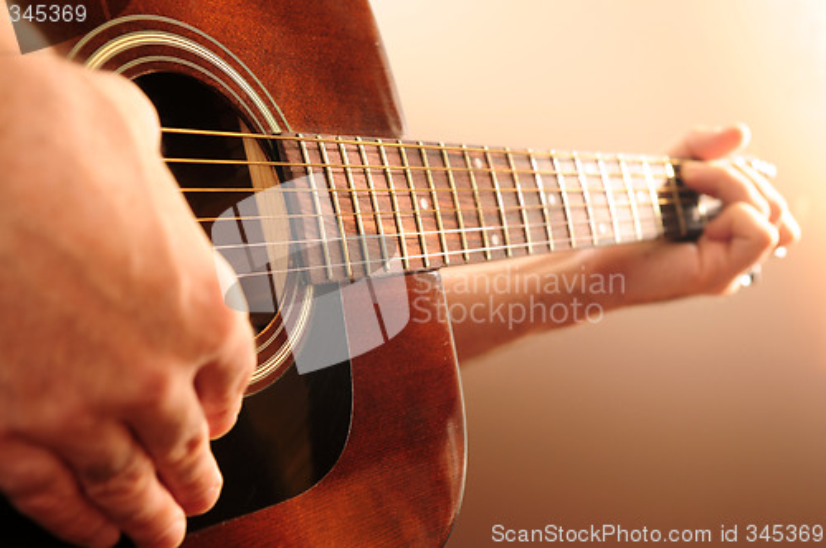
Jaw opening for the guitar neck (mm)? About 53 millimeters
